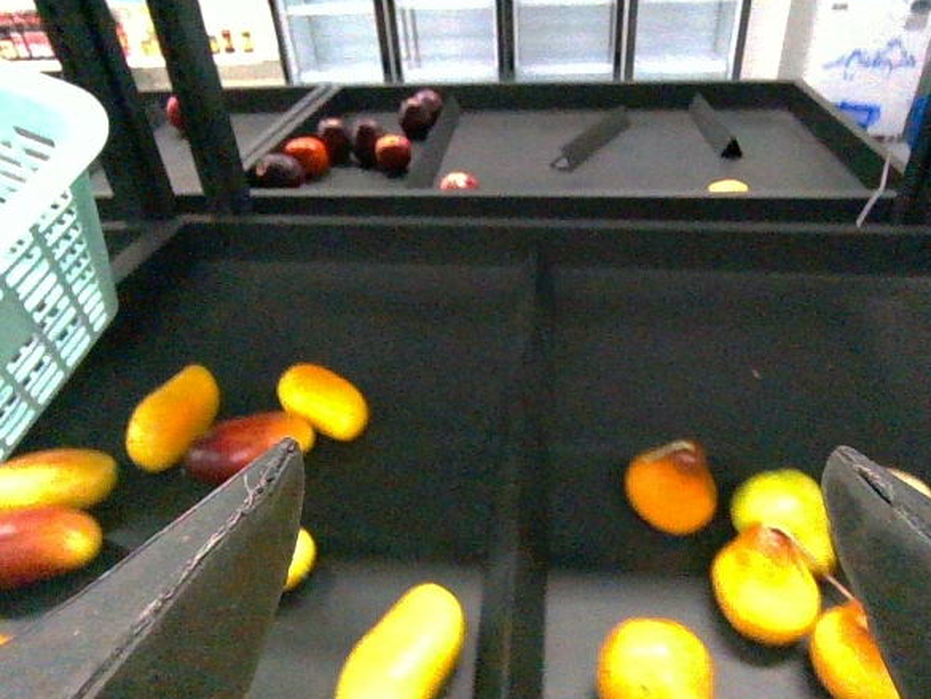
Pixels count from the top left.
1. What left-right shift would put the TCP in line with the basket at <58, 296>?
a: 29.4 centimeters left
b: 29.4 centimeters right
a
2. Determine the axial distance between the fingertips and the basket at <58, 296>.
a: 27.5 centimeters
b: 2.6 centimeters
c: 12.6 centimeters
d: 5.8 centimeters
a
